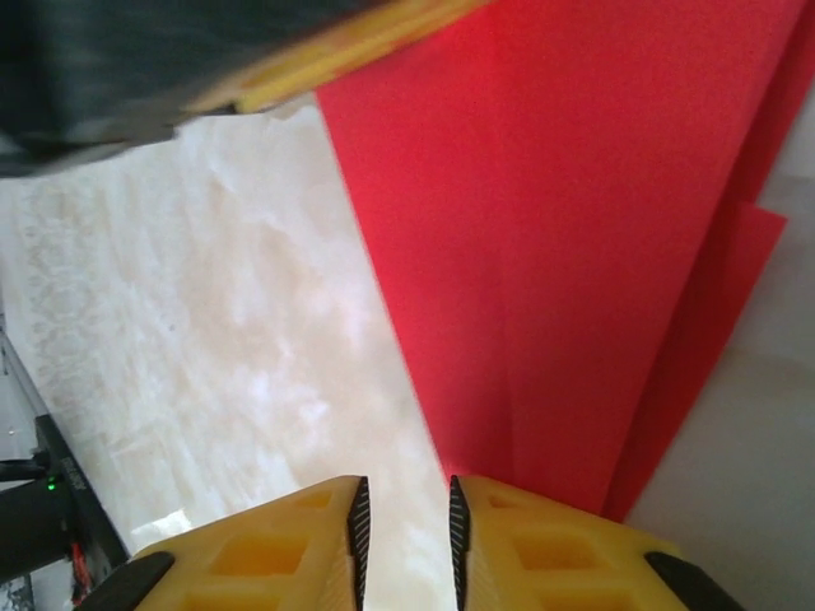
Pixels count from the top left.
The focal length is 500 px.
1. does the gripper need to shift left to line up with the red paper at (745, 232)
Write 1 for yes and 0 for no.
0
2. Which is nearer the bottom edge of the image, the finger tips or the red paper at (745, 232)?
the finger tips
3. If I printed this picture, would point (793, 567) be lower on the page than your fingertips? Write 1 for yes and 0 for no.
1
